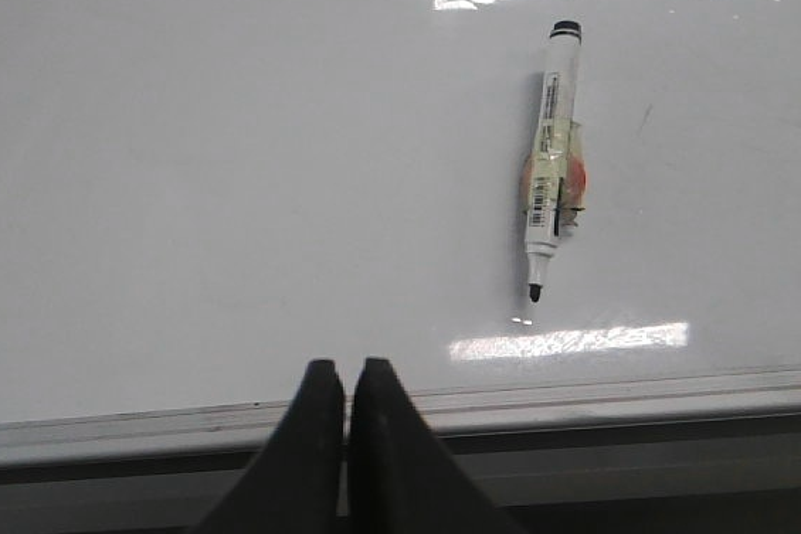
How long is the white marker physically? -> Around 5.4 inches.
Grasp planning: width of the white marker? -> Around 0.7 inches.
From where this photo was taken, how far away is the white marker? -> Around 13.2 inches.
